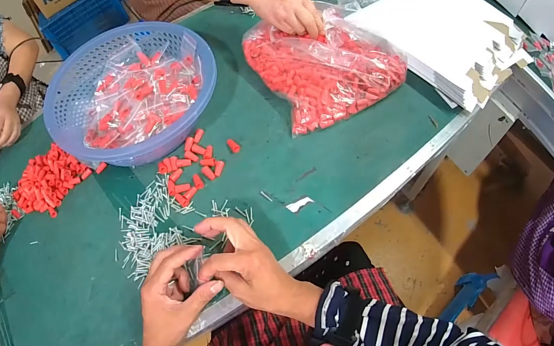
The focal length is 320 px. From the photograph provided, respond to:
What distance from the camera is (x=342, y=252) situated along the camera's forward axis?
0.587m

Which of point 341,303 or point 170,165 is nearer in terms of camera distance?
point 341,303

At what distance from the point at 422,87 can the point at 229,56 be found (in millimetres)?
363

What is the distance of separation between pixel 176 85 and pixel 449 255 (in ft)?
3.729

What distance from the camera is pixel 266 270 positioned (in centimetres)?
32.5

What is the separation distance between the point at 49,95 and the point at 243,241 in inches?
14.82

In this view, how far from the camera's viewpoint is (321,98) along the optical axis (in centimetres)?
47.1

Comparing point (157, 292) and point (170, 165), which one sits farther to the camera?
point (170, 165)

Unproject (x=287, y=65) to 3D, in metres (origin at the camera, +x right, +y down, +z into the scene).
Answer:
(0.021, -0.180, 0.512)

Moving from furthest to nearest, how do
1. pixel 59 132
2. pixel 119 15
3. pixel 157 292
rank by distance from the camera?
pixel 119 15
pixel 59 132
pixel 157 292

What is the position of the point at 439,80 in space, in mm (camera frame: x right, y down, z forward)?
(284, -160, 477)

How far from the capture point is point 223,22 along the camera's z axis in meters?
0.633

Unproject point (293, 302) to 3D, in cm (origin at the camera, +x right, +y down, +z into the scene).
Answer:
(2.1, 14.1, 32.6)

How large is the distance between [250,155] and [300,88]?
0.133 m

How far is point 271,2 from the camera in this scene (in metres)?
0.477

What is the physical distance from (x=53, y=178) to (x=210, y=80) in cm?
32.4

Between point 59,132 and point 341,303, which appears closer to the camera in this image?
point 341,303

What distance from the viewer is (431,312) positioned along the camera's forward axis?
0.981m

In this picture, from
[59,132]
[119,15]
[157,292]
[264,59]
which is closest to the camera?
[157,292]

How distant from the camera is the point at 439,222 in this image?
115.0 cm

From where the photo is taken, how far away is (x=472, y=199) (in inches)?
46.05

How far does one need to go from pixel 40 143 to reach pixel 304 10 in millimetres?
582

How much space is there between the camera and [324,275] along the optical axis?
58.7 centimetres
